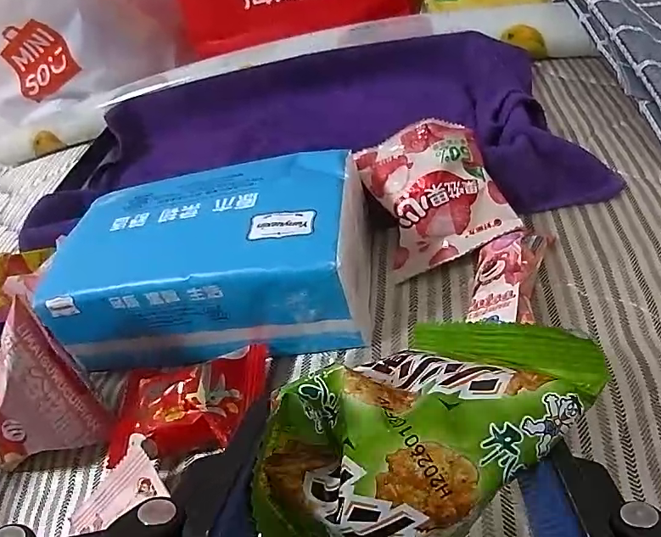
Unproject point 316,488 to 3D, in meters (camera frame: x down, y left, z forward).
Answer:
(0.041, 0.003, 0.092)

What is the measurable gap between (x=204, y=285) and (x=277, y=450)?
0.113m

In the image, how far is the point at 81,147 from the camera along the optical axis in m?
0.510

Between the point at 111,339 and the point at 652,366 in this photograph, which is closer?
the point at 652,366

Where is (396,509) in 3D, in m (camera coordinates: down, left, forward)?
(0.043, -0.011, 0.086)

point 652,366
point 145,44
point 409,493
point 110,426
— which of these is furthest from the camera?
point 145,44

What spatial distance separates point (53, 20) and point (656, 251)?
552mm

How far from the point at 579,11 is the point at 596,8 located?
0.063 m

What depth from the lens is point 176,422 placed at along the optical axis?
0.629 ft

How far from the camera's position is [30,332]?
0.191 meters

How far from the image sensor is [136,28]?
48.2 centimetres

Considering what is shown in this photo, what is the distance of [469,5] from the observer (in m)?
0.435

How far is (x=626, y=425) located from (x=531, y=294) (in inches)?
2.98

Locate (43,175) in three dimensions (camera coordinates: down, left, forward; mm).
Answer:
(-98, 305, 487)

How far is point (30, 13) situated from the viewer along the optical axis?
0.423m

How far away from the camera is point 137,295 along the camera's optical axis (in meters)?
0.209

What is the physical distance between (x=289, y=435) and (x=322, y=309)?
4.16 inches

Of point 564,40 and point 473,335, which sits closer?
point 473,335

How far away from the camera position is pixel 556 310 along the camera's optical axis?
0.703 ft

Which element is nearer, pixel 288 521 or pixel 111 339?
pixel 288 521

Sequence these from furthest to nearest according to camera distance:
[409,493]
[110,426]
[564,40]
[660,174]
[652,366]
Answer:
[564,40] → [660,174] → [110,426] → [652,366] → [409,493]

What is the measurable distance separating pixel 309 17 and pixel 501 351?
44.8 centimetres

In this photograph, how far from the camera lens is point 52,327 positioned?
230mm
